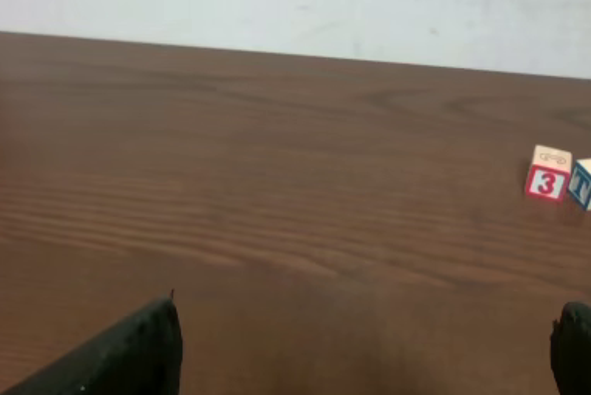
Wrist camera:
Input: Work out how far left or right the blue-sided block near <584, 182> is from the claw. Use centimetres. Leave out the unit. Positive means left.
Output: -16.4
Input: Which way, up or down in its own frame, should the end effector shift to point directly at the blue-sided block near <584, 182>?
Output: down
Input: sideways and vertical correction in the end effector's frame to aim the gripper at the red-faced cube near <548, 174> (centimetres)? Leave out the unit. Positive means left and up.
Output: [-13.8, -11.4]
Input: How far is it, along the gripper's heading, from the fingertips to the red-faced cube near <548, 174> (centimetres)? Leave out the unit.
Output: 26.7
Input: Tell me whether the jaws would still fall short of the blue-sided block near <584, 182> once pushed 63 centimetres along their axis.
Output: Nope.
